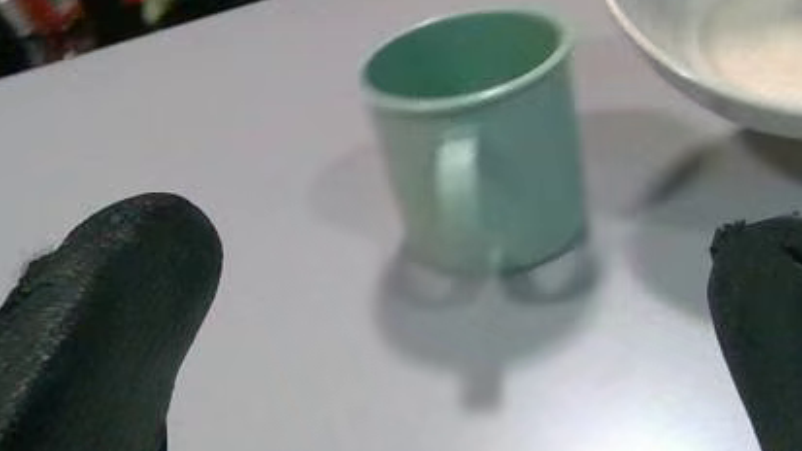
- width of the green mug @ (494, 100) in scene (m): 0.074
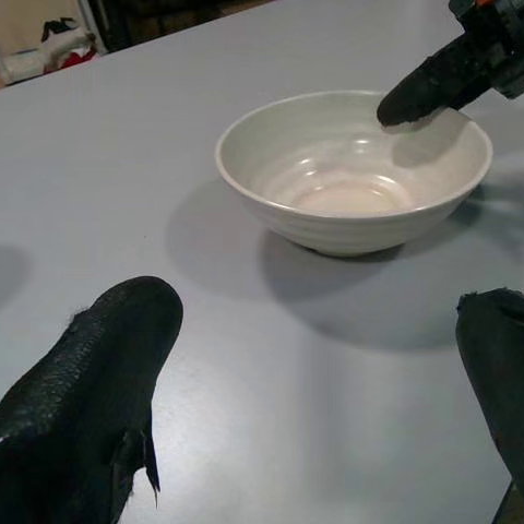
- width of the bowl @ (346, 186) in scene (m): 0.145
